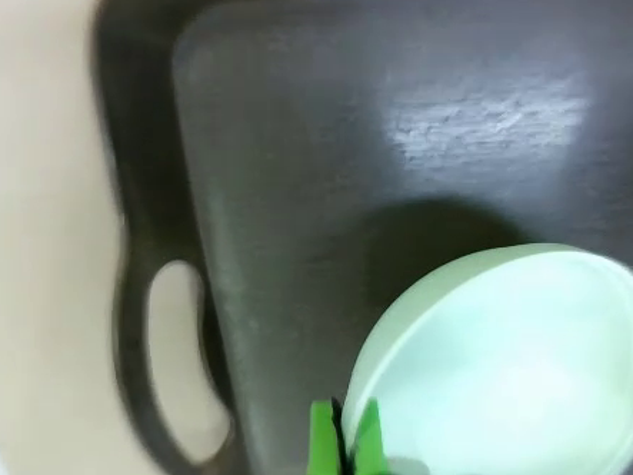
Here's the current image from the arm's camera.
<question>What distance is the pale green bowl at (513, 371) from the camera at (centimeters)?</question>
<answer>Approx. 17.0 centimeters.</answer>
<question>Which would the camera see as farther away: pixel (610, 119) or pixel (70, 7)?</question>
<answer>Pixel (610, 119).</answer>
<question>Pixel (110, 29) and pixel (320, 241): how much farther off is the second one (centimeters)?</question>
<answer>Approx. 3.4 centimeters.</answer>
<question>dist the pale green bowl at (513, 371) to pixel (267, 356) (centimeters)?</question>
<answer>Approx. 9.1 centimeters.</answer>
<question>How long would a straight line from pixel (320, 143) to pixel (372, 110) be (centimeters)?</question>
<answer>Approx. 2.0 centimeters.</answer>
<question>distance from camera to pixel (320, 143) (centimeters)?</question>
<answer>Approx. 17.0 centimeters.</answer>
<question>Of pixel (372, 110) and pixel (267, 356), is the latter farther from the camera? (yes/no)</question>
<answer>Yes.</answer>
